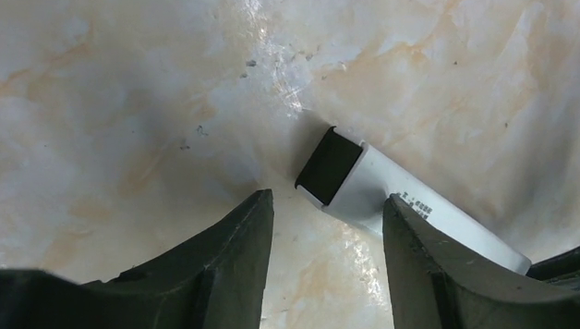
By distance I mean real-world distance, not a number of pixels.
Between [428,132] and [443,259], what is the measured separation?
10.9 cm

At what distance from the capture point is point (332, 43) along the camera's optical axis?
14.6cm

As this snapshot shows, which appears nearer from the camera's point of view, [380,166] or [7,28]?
[7,28]

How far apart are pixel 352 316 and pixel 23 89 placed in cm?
16.7

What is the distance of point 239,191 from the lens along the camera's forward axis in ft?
0.494

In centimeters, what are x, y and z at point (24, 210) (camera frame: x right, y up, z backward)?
(-7.7, -1.3, -12.2)

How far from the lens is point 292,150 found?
0.154 metres

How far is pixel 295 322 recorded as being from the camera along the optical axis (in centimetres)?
18.5

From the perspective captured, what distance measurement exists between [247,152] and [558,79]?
0.609 ft

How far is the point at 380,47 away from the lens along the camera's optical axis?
155mm

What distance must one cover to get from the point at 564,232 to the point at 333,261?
0.660 feet

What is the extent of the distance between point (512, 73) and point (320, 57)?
0.113m

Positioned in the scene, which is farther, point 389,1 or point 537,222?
point 537,222

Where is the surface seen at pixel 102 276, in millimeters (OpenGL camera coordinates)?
(-62, -37, -139)

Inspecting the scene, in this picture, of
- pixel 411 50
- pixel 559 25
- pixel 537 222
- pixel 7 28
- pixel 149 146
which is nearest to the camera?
pixel 7 28

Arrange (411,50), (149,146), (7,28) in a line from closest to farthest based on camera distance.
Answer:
(7,28)
(149,146)
(411,50)

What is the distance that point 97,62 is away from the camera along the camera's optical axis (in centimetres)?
11.7

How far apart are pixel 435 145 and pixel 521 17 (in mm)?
77

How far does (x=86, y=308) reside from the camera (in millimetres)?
43

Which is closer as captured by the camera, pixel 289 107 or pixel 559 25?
pixel 289 107

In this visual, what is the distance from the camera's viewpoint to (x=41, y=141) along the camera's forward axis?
11.8 centimetres

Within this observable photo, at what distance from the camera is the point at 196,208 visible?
145mm

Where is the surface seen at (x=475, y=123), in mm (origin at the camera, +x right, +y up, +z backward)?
(94, 21, -194)
